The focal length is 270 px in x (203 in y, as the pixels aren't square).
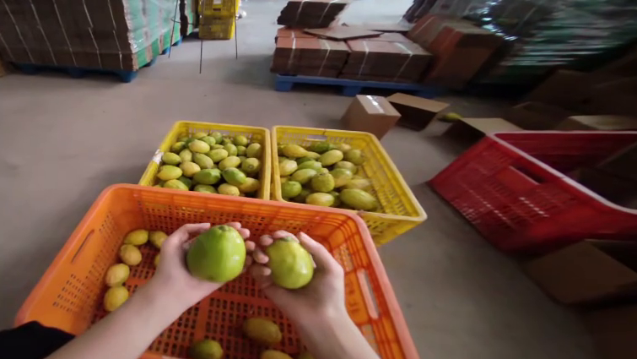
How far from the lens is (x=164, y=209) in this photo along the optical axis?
0.631 meters

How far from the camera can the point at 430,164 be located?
200.8 cm

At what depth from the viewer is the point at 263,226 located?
0.732 meters

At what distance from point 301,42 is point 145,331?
211.8 cm

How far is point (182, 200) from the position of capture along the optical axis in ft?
1.954

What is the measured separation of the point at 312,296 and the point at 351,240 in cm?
41.2

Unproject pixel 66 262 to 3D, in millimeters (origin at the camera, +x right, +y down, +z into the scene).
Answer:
(-442, 217, 365)

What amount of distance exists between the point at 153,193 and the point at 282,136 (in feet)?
2.148

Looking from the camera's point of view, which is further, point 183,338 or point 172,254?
point 183,338

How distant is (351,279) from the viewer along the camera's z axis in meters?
0.668

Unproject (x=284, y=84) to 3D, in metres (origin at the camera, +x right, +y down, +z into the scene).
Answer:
(-0.219, -0.876, 1.980)

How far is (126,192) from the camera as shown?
0.549 meters

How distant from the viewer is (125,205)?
60.8 centimetres

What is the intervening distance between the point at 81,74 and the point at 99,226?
192.1 cm

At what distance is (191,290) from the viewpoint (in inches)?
9.91

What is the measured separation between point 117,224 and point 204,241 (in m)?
0.540

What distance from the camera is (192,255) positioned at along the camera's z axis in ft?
0.832

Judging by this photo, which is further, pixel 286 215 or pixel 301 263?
pixel 286 215

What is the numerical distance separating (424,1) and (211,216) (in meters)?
4.300

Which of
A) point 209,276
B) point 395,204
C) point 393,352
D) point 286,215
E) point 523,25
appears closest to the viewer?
point 209,276

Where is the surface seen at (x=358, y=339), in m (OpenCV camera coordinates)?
(0.030, 0.193, 0.292)

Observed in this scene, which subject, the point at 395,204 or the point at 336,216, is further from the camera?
the point at 395,204

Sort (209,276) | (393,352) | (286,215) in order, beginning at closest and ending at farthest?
(209,276), (393,352), (286,215)
